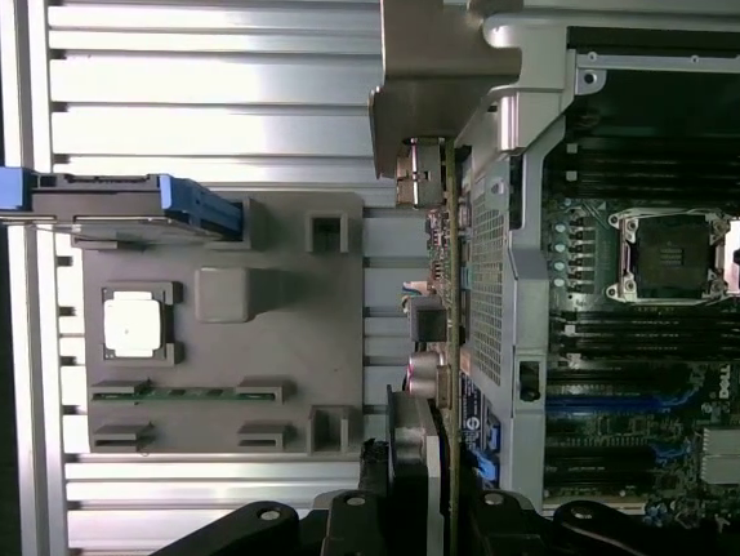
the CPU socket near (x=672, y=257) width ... 8.1 centimetres.
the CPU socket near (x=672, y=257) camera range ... 39.2 centimetres.
